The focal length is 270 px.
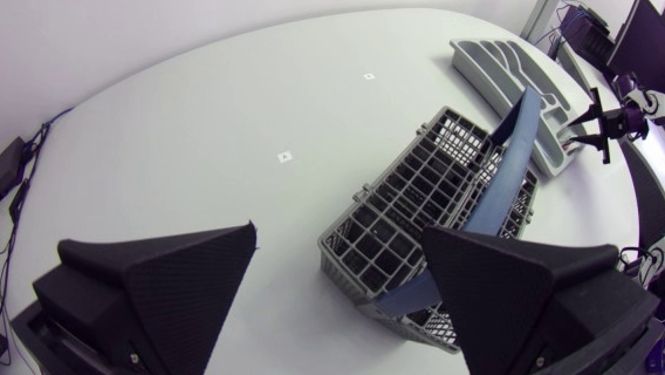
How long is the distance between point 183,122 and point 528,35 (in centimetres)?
111.8

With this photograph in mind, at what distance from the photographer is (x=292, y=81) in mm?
449

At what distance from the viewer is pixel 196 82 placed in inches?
17.32

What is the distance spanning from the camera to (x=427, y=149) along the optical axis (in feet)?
0.847

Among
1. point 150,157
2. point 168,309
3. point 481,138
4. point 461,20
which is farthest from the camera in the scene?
point 461,20

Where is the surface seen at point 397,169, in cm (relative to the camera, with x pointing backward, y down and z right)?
(-24.0, -1.6, 6.0)

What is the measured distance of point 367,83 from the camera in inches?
18.03

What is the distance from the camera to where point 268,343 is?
10.29 inches

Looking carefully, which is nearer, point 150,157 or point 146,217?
point 146,217

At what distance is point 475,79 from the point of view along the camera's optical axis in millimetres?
461

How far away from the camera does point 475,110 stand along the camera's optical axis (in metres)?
0.450

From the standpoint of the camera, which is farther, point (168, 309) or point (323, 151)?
point (323, 151)

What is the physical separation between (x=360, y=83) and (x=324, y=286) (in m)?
0.349

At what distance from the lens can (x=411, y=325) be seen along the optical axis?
0.175 metres

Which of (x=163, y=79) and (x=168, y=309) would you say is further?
(x=163, y=79)

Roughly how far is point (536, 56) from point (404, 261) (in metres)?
0.912

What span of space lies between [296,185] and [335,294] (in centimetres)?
15.1

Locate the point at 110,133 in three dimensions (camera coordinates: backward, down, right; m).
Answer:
(-0.375, -0.093, -0.434)

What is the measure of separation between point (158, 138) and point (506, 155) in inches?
18.53

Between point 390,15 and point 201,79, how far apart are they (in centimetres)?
51.6

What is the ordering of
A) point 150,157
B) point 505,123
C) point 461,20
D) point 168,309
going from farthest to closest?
1. point 461,20
2. point 150,157
3. point 505,123
4. point 168,309

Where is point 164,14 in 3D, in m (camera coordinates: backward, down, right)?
(-0.391, -0.356, -0.365)

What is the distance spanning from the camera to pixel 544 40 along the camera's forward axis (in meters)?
0.963
